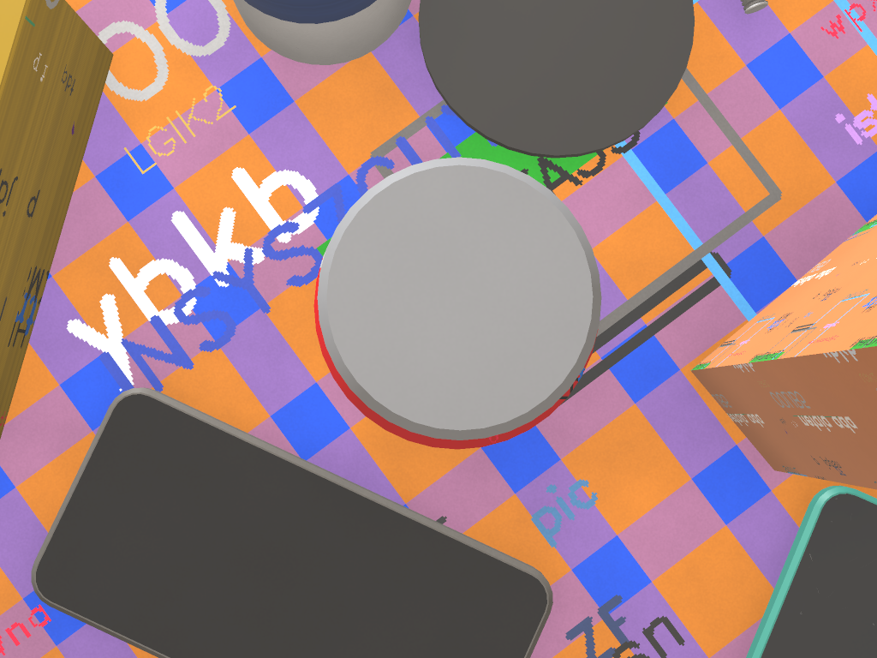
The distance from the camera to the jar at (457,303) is 22.1 centimeters.
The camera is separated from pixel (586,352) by 22.2 centimeters.
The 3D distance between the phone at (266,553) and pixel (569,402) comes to 10.6 centimeters.
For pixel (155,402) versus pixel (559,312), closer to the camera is pixel (559,312).
